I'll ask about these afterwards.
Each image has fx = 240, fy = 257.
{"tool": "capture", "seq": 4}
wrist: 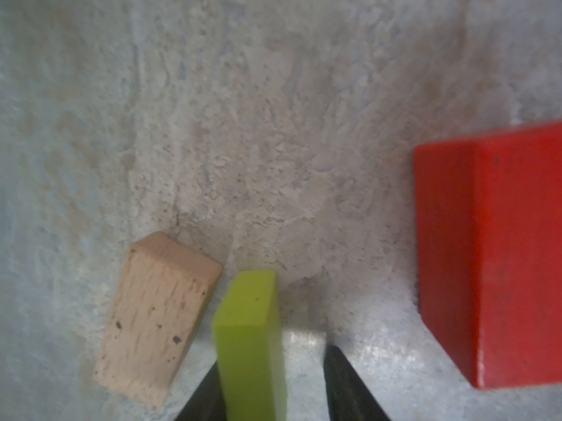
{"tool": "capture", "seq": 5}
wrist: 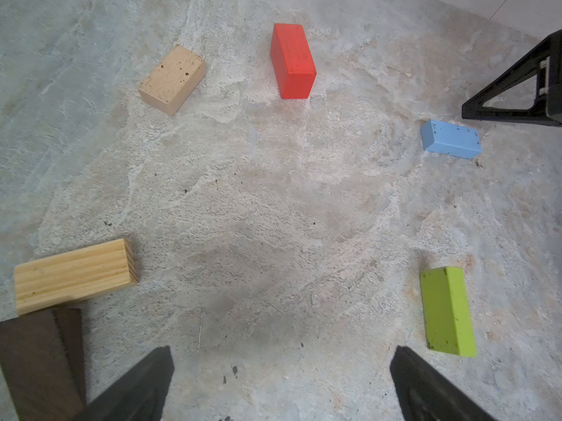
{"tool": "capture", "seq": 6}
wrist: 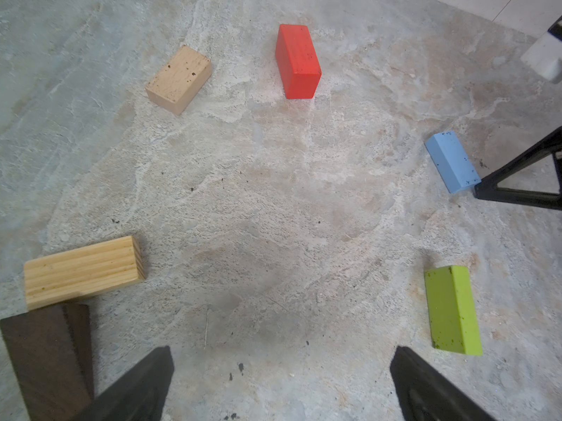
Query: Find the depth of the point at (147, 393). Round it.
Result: About 7cm.
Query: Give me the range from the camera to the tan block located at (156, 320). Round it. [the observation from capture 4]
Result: About 8cm.
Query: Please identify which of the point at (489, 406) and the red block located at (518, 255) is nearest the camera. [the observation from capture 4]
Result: The red block located at (518, 255).
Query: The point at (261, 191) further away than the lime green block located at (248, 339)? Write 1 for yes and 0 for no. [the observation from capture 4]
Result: 1
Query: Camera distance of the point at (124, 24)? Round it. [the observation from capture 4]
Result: About 8cm.
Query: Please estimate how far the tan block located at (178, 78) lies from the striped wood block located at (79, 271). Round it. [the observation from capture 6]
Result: About 16cm.
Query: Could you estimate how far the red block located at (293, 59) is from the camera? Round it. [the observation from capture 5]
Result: About 23cm.
